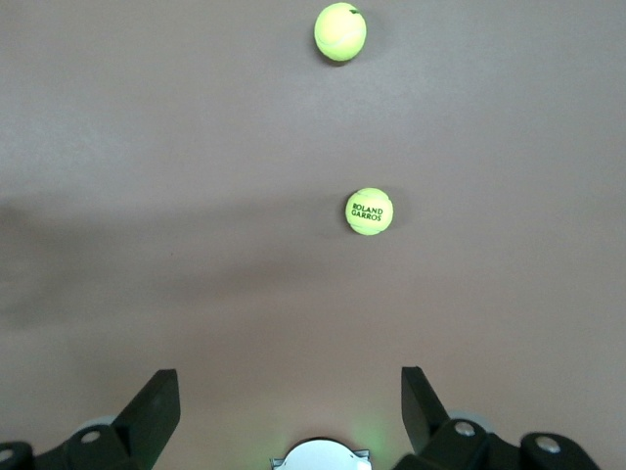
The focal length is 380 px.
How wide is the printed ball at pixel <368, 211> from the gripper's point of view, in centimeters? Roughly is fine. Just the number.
7

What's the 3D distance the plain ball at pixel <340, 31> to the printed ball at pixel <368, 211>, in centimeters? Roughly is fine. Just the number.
23

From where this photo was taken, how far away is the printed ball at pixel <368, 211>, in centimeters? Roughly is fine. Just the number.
53

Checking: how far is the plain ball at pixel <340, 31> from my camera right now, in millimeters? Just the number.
477

